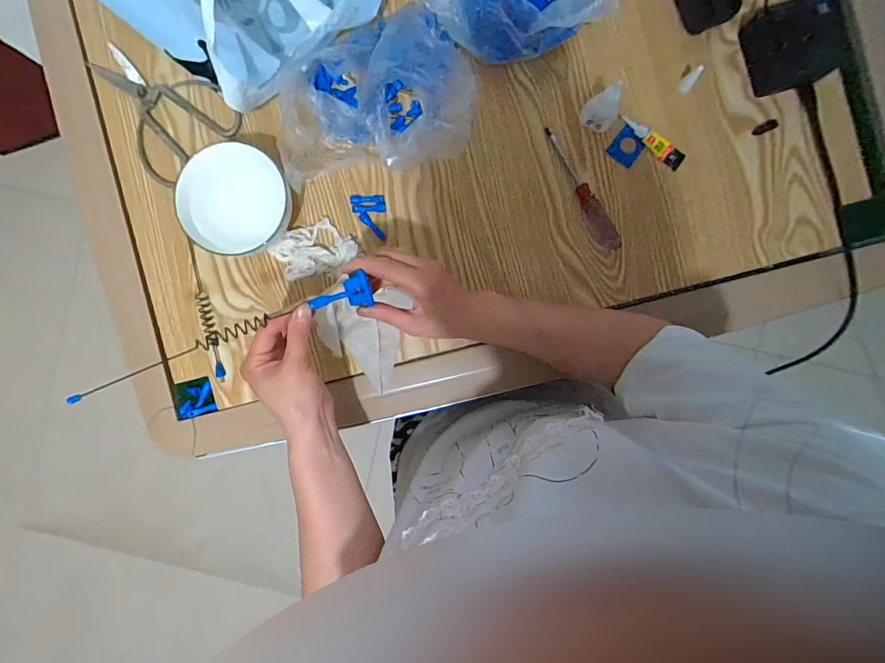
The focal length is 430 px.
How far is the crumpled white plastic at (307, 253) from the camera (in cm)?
48.0
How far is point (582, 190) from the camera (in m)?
0.462
